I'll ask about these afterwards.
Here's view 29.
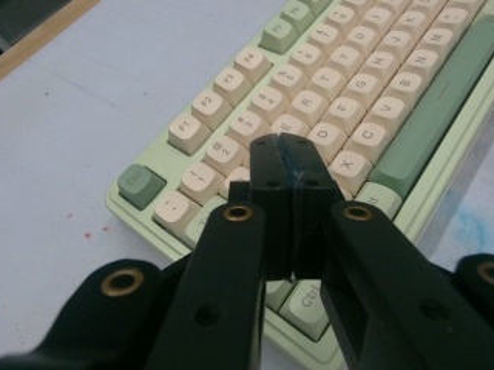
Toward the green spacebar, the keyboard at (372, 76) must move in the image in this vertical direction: down.
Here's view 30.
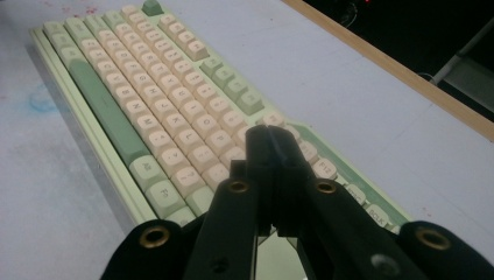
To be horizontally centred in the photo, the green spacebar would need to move right.
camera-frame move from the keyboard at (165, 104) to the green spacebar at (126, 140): 0.8 inches to the left, 1.2 inches down and 1.0 inches back
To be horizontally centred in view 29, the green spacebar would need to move left.
